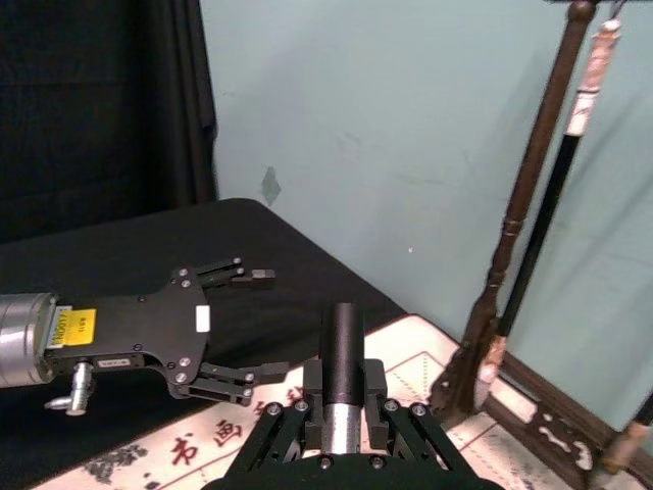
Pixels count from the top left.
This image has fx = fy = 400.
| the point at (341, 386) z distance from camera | 0.157 m. |
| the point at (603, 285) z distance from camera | 0.320 m. |
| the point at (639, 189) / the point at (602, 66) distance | 0.148 m. |
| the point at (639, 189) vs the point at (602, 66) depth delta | 0.103 m. |
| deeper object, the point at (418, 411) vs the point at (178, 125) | The point at (178, 125). |
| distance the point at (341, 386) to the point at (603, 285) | 0.273 m. |
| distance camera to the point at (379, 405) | 0.148 m. |
